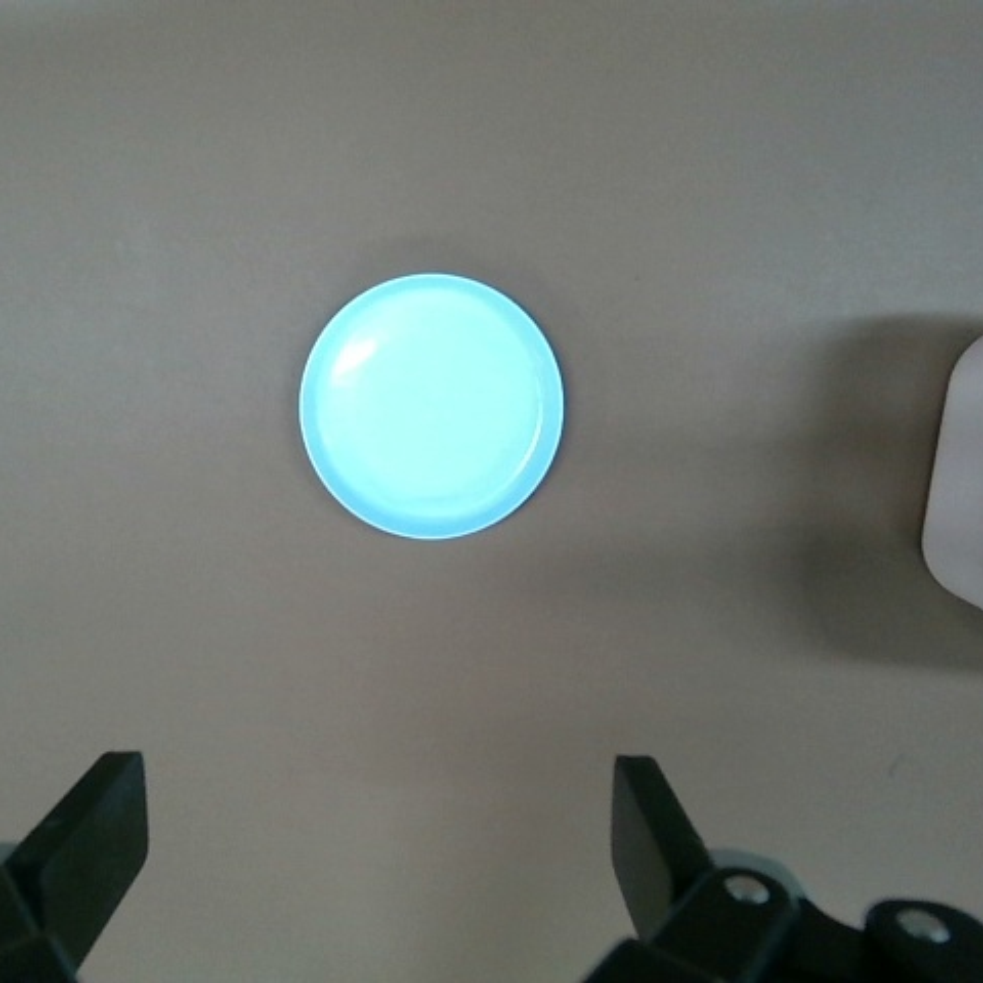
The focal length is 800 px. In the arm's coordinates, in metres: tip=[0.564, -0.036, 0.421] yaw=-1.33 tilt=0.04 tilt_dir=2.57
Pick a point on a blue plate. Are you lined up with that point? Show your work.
Blue plate: at (433, 383)
Where the gripper would land: (429, 521)
Offset right in the image ≈ 0.005 m
Offset up in the image ≈ 0.099 m
Image right, in the arm's axes = (cos(yaw), sin(yaw)) = (cos(-1.33), sin(-1.33)) = (0.238, -0.971)
Image up, in the arm's axes = (-sin(yaw), cos(yaw)) = (0.971, 0.238)
Move = offset right * image right + offset up * image up = 0.005 * (0.238, -0.971) + 0.099 * (0.971, 0.238) = (0.097, 0.019) m
Target = tip + move = (0.564, -0.036) + (0.097, 0.019) = (0.661, -0.017) m
Length of the move = sqrt(0.097^2 + 0.019^2) = 0.099 m
Lined up (within 0.02 m)? 0.099 >= 0.02, so no
